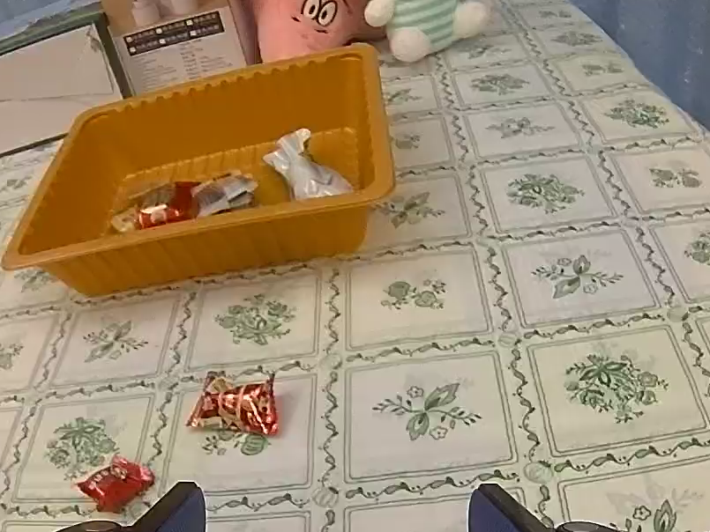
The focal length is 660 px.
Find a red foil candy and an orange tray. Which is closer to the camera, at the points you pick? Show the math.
Red foil candy: pixel (248, 407), depth ≈ 34.5 cm
Orange tray: pixel (204, 129), depth ≈ 54.2 cm
Comparison: 34.5 < 54.2
Closer: red foil candy
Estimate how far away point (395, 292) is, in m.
0.400
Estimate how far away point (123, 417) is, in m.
0.377
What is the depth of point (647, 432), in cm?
29.6
